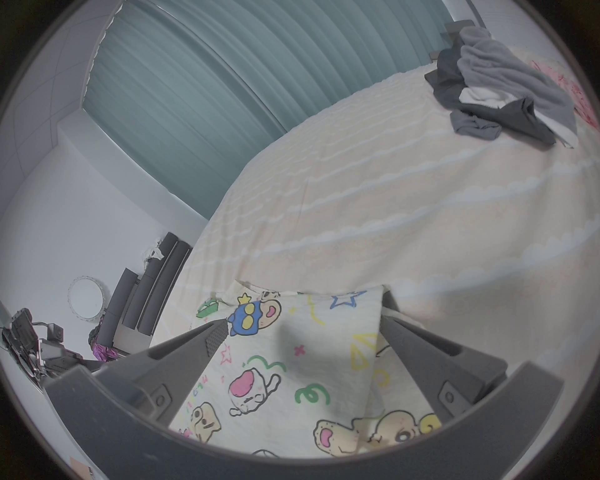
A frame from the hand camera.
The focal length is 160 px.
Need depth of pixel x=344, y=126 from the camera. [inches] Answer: approx. 16.3 in
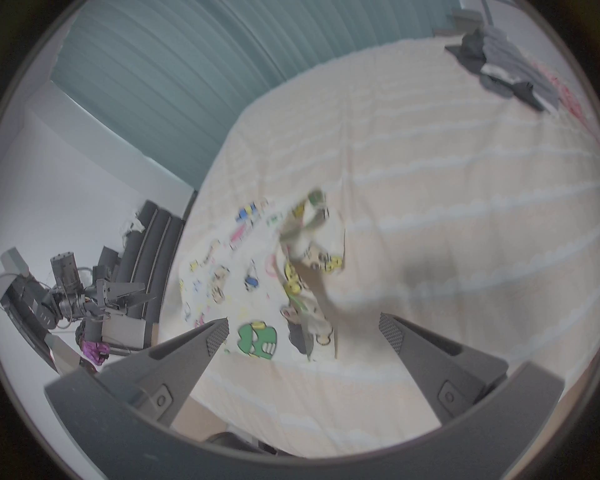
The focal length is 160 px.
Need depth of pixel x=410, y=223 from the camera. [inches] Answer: approx. 5.9 in
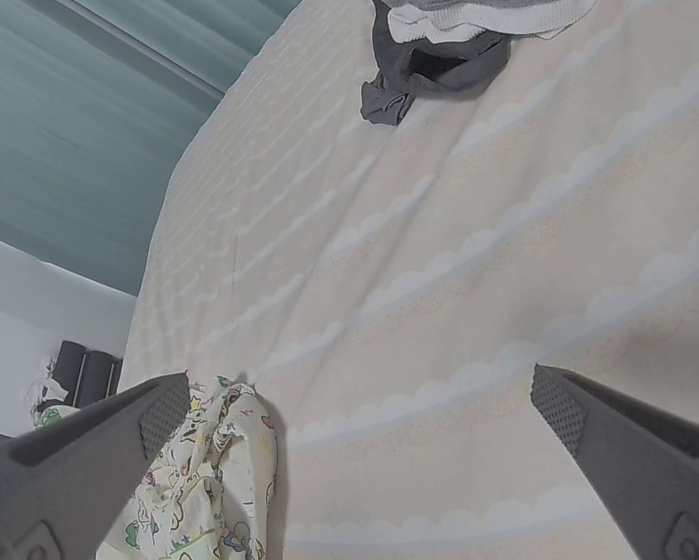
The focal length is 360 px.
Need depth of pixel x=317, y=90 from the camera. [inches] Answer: approx. 20.2 in
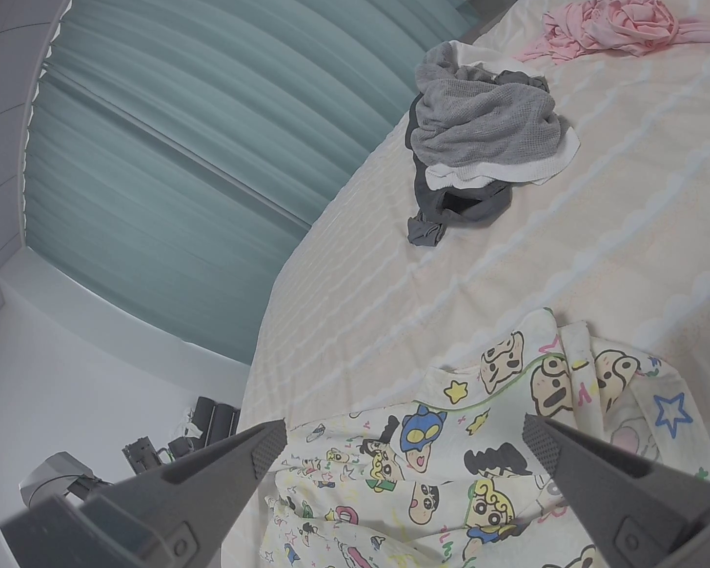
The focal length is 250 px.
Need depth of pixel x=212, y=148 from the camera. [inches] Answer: approx. 50.0 in
